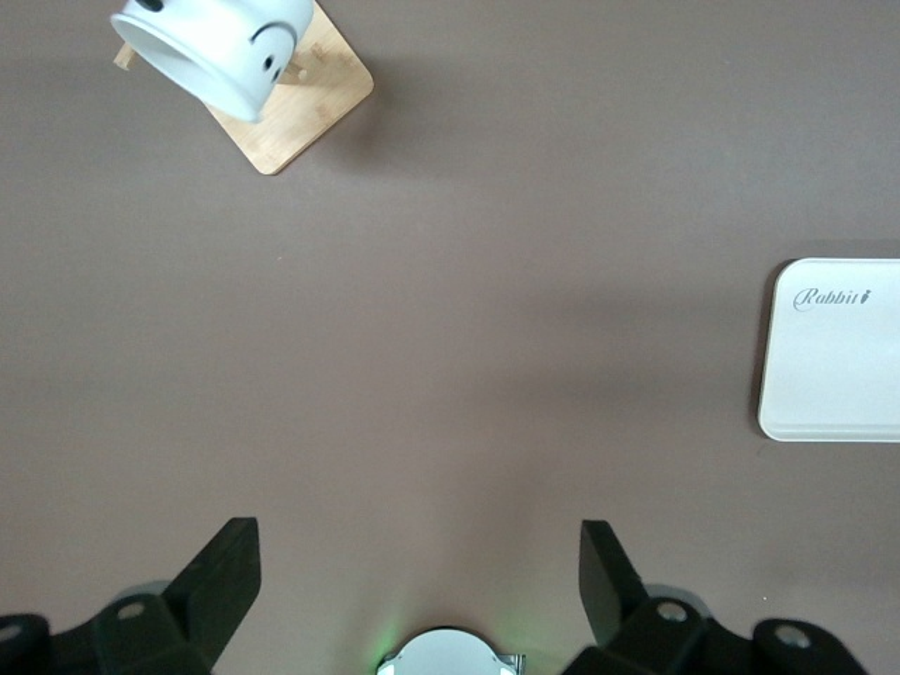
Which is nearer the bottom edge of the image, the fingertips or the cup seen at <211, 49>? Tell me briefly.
The fingertips are nearer the bottom of the image than the cup seen at <211, 49>.
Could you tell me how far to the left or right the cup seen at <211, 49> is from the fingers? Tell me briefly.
13.1 centimeters to the left, more or less.
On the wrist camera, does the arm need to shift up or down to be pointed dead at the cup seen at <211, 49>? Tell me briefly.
Direction: up.
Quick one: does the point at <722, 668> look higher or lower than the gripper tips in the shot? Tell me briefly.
The point at <722, 668> is lower in the shot.
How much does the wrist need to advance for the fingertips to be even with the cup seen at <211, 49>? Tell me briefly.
Roughly 17.0 centimeters.
